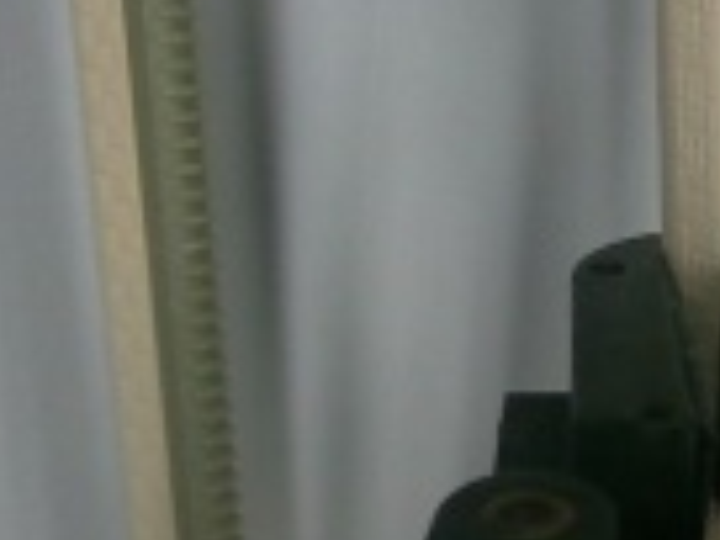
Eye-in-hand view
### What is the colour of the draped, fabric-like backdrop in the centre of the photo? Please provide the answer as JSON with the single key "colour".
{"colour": "grey"}

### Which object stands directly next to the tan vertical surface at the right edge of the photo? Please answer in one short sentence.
A dark, angular object with a rounded top stands next to the tan vertical surface.

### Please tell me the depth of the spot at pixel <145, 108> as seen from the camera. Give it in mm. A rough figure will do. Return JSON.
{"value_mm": 129}

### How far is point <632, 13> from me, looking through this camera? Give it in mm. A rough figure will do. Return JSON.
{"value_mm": 154}

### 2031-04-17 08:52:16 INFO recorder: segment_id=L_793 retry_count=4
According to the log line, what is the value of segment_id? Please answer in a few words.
L_793

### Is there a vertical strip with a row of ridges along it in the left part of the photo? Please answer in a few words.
Yes, there is.

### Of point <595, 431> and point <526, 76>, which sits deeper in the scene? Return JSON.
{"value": "point <526, 76>"}

